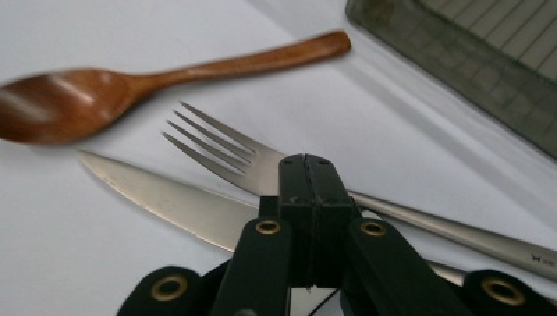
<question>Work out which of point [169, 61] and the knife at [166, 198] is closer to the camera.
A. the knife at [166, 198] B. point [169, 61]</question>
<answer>A</answer>
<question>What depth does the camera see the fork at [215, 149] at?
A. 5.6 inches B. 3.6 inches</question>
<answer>A</answer>
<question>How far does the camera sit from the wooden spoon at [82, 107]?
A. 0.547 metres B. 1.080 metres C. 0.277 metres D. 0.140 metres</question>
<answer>D</answer>
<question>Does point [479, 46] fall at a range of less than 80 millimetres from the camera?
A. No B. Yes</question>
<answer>A</answer>
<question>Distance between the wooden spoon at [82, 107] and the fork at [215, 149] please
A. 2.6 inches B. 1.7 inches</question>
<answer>A</answer>
